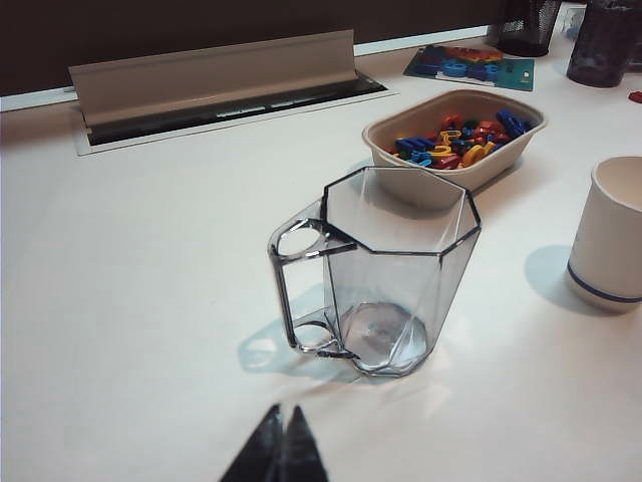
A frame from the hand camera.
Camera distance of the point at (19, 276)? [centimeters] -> 33.2 cm.
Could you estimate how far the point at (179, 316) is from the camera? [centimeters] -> 30.5 cm.
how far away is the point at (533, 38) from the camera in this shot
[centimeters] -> 72.9 cm.
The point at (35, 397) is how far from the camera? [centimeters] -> 25.8 cm.
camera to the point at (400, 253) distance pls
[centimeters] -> 19.9 cm.
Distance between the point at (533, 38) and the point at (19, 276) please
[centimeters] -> 76.2 cm.
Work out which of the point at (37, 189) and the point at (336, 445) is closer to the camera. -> The point at (336, 445).
